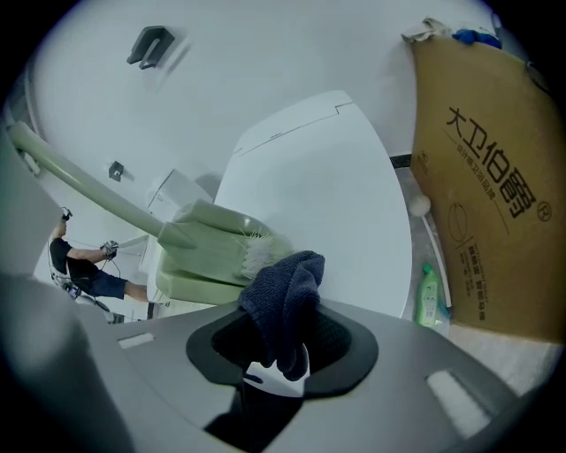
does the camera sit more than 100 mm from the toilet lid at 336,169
yes
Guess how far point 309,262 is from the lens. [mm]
Close to 109 mm.
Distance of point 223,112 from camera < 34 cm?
no
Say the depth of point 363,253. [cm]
Roughly 13 cm.
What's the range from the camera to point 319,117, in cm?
Depth: 26 cm.
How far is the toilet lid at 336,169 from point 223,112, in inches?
Looks like 25 in.
